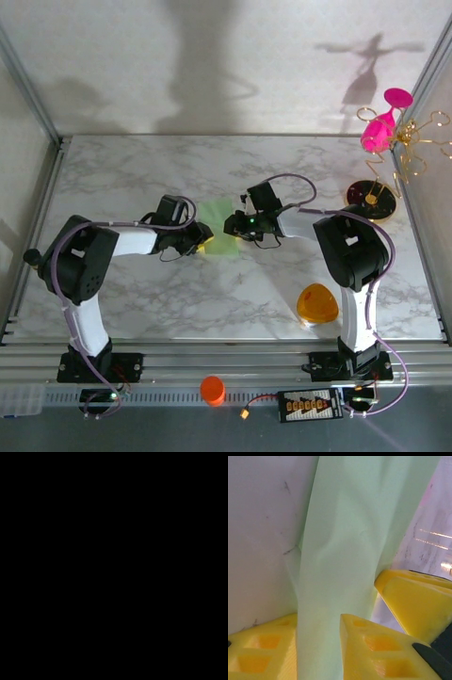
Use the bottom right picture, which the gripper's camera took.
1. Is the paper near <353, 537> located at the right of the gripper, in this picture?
Yes.
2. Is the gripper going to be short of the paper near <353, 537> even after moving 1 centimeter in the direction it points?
Yes.
